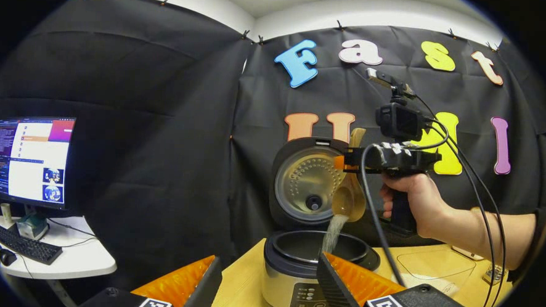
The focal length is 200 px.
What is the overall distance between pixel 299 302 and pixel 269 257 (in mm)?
100

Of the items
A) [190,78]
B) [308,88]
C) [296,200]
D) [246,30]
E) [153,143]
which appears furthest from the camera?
[246,30]

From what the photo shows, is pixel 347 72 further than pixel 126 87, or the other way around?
pixel 347 72

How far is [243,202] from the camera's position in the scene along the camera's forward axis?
0.908m

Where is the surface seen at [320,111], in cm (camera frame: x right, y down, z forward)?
(22.2, -22.9, 88.0)

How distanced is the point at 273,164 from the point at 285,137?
498 mm

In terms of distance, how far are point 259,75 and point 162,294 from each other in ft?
3.925

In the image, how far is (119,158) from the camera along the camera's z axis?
59.0 centimetres

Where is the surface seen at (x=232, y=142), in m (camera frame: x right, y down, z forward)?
(-0.202, -0.064, 0.968)

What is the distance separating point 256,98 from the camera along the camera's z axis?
1.024 metres

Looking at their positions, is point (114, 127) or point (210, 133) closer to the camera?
point (114, 127)

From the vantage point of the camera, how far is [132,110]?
621 mm

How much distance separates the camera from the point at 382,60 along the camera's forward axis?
76.4 centimetres

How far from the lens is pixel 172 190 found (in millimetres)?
737

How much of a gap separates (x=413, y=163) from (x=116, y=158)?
0.866 metres

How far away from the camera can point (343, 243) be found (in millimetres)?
371

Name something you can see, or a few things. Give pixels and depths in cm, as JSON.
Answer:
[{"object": "rice cooker", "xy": [304, 272], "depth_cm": 22.4}]

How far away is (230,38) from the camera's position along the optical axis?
1026 millimetres
